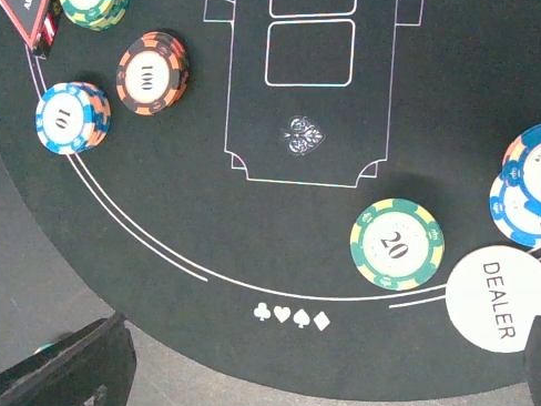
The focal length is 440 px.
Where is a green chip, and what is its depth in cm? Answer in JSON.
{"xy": [395, 236], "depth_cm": 18.8}
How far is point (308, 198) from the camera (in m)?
0.220
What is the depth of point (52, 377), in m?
0.069
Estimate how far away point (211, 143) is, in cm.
23.5
